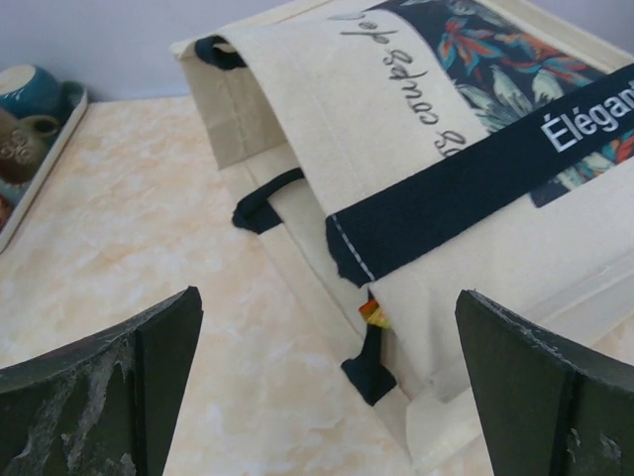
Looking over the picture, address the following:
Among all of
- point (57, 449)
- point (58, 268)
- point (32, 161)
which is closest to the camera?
point (57, 449)

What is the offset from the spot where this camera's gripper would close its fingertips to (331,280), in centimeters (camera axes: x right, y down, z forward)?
(0.9, 1.6, 23.3)

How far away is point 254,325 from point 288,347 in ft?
0.13

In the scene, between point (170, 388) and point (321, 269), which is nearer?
point (170, 388)

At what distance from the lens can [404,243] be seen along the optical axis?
0.660 ft

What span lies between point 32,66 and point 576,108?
62.4 centimetres

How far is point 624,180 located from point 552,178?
0.138 feet

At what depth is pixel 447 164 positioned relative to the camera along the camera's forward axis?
0.716ft

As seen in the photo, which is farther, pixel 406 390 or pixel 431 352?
pixel 406 390

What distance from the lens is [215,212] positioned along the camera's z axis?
46.0 centimetres

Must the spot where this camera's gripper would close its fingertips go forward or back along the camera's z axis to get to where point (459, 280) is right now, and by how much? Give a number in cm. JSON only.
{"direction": "forward", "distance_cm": 4.8}

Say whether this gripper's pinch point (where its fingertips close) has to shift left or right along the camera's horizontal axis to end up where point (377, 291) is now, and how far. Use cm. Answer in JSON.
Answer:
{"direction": "right", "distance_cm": 2.3}

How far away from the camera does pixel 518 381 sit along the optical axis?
0.319ft

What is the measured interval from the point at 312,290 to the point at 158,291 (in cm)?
15.4

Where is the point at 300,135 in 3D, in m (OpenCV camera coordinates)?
(-0.008, -0.050, 0.210)

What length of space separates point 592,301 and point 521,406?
144mm

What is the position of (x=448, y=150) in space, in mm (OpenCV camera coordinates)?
(70, -46, 223)

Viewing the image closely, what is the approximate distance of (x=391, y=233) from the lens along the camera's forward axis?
0.20 metres

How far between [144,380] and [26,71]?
2.000 feet

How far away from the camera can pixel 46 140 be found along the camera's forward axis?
0.55 meters

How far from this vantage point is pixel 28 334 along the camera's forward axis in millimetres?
423

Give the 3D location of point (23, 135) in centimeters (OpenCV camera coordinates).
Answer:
(-34.4, -12.0, 51.8)

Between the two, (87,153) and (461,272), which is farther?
(87,153)

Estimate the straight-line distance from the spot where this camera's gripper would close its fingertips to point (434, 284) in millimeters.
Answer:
67

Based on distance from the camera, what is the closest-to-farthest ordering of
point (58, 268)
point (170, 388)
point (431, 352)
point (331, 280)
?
point (170, 388)
point (431, 352)
point (331, 280)
point (58, 268)

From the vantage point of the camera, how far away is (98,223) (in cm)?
48.6

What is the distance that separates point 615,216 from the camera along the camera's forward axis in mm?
217
